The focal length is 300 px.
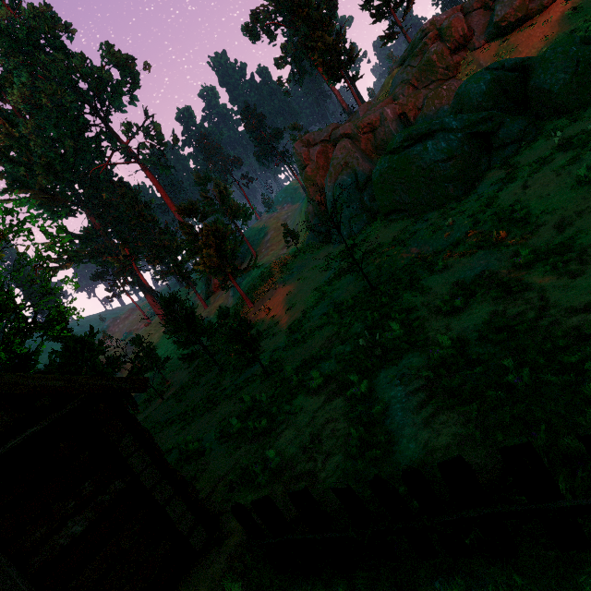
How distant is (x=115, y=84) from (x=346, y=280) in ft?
175

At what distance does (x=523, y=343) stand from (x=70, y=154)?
2590 inches

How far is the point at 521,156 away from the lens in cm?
1593

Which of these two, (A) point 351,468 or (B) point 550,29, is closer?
(A) point 351,468

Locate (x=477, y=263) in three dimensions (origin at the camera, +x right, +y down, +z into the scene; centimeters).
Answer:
(637, -111, 1033)

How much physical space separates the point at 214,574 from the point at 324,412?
3.80 meters

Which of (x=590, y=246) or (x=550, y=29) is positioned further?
(x=550, y=29)

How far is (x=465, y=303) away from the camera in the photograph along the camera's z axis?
27.7ft

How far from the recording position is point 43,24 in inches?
1817

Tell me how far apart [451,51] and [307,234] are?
2148cm

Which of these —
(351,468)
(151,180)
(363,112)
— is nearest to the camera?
(351,468)

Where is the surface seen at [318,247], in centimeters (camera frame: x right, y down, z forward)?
(240, -514, 3133)

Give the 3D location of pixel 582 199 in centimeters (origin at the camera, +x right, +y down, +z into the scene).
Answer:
(909, -306, 937)

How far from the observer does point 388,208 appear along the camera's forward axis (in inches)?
850

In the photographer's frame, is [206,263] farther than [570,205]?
Yes

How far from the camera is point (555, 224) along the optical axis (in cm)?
957

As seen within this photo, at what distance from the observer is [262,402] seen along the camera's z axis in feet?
33.9

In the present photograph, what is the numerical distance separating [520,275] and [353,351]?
523cm

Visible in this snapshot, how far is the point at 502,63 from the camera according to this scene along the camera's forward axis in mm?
18281

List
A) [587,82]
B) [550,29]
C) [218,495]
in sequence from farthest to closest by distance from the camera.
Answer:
[550,29]
[587,82]
[218,495]

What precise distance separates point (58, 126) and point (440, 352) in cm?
6237

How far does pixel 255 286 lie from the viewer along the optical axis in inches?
1352

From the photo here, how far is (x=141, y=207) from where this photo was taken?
47406mm
